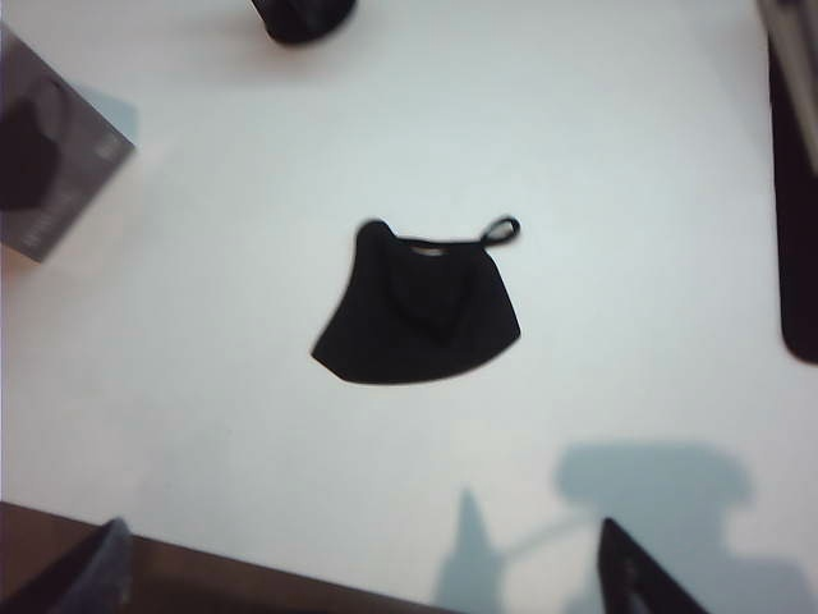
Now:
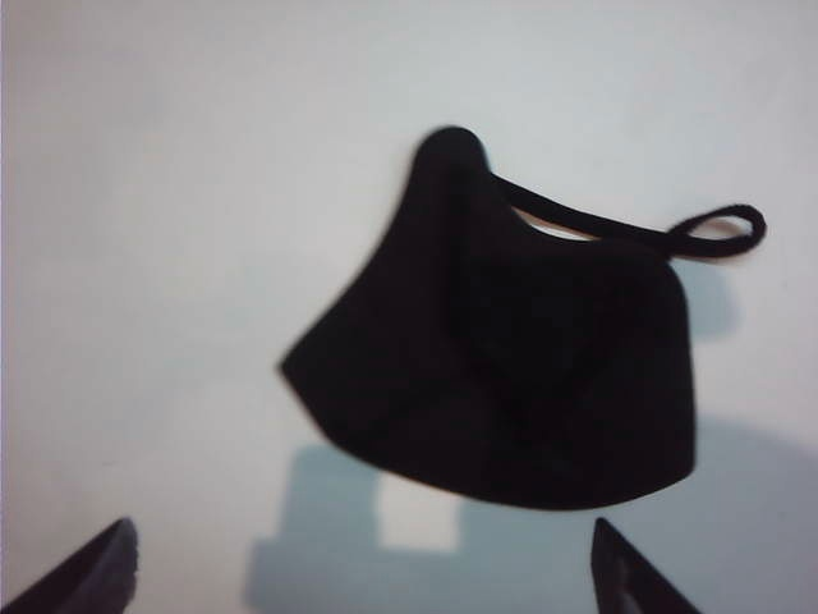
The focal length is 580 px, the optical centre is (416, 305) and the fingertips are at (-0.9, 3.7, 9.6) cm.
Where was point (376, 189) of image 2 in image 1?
[341, 258]
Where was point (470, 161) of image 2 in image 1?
[384, 232]
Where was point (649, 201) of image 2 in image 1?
[467, 227]
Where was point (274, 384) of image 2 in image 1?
[311, 364]
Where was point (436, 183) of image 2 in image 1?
[369, 246]
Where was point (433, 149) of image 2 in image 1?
[365, 232]
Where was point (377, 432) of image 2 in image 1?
[368, 367]
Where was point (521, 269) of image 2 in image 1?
[418, 272]
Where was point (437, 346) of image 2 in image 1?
[388, 318]
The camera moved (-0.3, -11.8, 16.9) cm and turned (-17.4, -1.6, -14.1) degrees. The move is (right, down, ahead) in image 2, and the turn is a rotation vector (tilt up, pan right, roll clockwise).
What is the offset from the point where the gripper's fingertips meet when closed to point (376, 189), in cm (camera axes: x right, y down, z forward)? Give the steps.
In image 1: (341, 258)
Lens distortion: small
Corrected for the turn = (341, 258) rotated by (17.4, 1.6, 14.1) degrees = (390, 56)
Parallax in y = 56 - 189 = -133 px
Pixels from centre = 56 - 305 = -249 px
Depth = (focal length · move down - pixels from centre · move ahead) / parallax = (580 · (-11.8) - (-249) · 16.9) / (-133) = (-6844 - (-4208.1)) / (-133) = -2635.9 / (-133) = 19.8 cm
Right of the camera = (x - centre x) · depth / focal length = (376 - 416) · 19.8 / 580 = -1.4 cm
Down from the camera = (y - centre y) · depth / focal length = (189 - 305) · 19.8 / 580 = -4.0 cm
From the fingertips = (right, down, depth) - fingertips = (-1.4, -4.0, 19.8) - (-0.9, 3.7, 9.6) = (-0.5, -7.7, 10.2) cm
Between the fingers? no
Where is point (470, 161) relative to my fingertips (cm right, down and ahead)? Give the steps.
In image 1: (384, 232)
Lens distortion: small
Corrected for the turn = (384, 232) rotated by (17.4, 1.6, 14.1) degrees = (441, 37)
Parallax in y = 37 - 161 = -124 px
Pixels from centre = 37 - 305 = -268 px
Depth = (focal length · move down - pixels from centre · move ahead) / parallax = (580 · (-11.8) - (-268) · 16.9) / (-124) = (-6844 - (-4529.2)) / (-124) = -2314.8 / (-124) = 18.7 cm
Right of the camera = (x - centre x) · depth / focal length = (470 - 416) · 18.7 / 580 = 1.7 cm
Down from the camera = (y - centre y) · depth / focal length = (161 - 305) · 18.7 / 580 = -4.6 cm
From the fingertips = (right, down, depth) - fingertips = (1.7, -4.6, 18.7) - (-0.9, 3.7, 9.6) = (2.6, -8.3, 9.1) cm
Between the fingers? no
